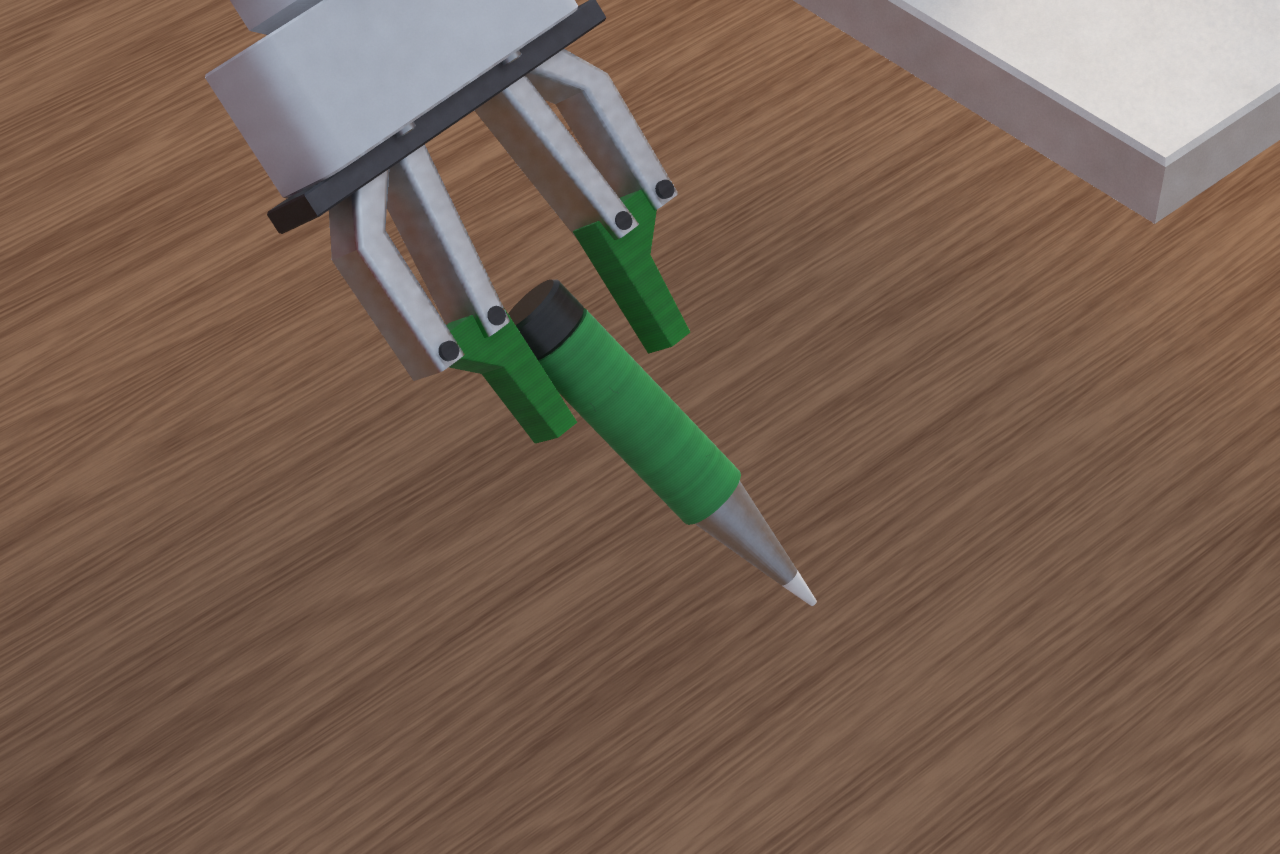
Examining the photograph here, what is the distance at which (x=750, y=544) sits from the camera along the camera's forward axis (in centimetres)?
62.0

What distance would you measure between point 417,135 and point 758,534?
127mm

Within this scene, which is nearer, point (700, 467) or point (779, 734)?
point (700, 467)

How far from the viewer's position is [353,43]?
568 mm

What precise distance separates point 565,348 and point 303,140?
0.079 m

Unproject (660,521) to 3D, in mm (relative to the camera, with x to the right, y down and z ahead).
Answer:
(15, 68, 1851)

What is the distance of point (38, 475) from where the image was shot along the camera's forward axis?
188.1 cm

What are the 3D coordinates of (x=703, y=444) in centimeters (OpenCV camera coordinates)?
(1.5, 0.4, 61.2)

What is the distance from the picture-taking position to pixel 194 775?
1.687 meters

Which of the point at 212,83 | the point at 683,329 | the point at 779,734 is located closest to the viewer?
the point at 212,83

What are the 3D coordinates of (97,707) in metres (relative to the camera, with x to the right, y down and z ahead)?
(-0.363, 0.188, 1.727)

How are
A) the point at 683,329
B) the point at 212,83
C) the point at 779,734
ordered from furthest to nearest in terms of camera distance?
the point at 779,734
the point at 683,329
the point at 212,83

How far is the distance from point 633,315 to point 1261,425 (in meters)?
1.387

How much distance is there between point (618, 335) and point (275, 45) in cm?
143.5

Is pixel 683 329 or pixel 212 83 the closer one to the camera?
pixel 212 83

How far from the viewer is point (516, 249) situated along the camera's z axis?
2.063 meters

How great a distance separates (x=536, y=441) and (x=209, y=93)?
1.667 metres

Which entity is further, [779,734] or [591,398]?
[779,734]

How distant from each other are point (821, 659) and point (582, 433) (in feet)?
0.901

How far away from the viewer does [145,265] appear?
2047mm

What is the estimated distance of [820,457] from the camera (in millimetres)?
1898

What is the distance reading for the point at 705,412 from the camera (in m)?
1.931

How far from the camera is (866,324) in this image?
200.1cm
